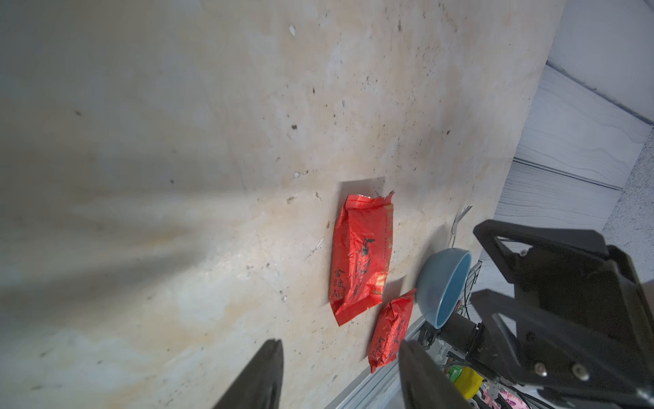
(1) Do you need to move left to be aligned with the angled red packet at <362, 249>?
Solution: No.
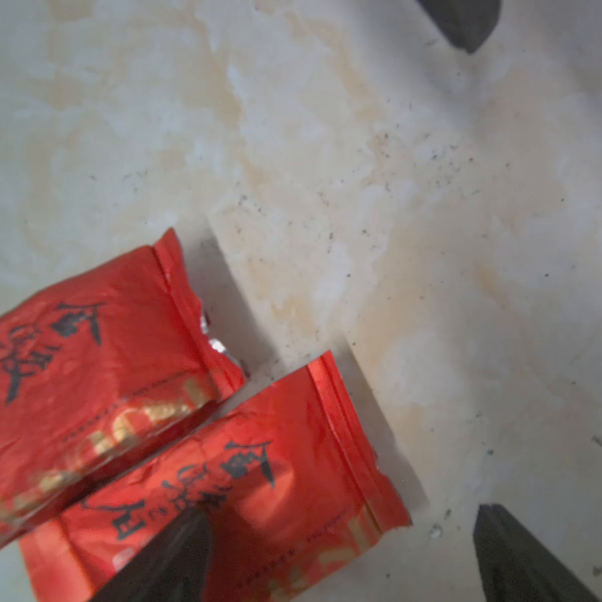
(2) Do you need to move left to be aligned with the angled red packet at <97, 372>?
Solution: Yes.
